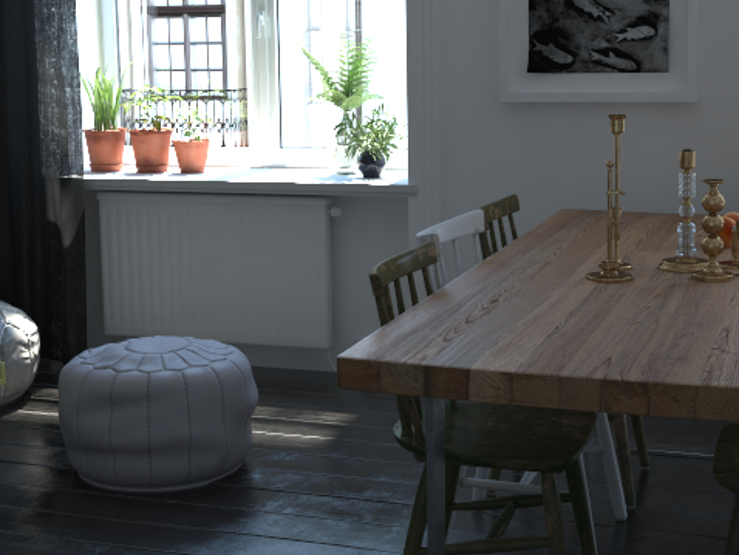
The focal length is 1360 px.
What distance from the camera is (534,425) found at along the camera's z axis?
3.11m

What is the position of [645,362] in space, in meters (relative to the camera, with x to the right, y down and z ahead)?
(0.51, 0.16, 2.57)

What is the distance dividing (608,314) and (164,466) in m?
1.58

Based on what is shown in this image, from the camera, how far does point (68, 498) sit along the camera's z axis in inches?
158

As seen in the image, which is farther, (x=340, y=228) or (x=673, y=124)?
(x=340, y=228)

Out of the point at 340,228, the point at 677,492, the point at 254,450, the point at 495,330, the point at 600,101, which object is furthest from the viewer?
the point at 340,228

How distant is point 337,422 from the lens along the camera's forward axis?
15.5ft

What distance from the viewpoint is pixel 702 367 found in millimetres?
2522

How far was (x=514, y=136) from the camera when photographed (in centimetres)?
490

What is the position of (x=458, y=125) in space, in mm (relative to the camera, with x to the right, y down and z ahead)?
(324, -554, 4955)

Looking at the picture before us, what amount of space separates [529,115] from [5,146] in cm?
213

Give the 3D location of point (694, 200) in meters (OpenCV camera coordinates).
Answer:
(1.13, -0.27, 4.73)

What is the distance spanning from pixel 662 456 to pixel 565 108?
1.28 metres

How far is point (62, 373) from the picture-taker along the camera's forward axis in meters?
4.17

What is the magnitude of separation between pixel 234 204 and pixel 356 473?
1.53 metres

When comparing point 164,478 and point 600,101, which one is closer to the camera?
point 164,478

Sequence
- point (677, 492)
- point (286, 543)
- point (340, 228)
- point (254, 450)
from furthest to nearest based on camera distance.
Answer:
point (340, 228) > point (254, 450) > point (677, 492) > point (286, 543)

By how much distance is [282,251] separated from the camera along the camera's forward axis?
17.4 ft

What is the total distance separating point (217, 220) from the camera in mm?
5367

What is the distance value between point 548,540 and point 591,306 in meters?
0.52

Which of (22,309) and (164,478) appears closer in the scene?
(164,478)

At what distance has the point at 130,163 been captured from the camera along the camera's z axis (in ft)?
19.6

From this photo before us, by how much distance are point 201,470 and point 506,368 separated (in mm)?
1741
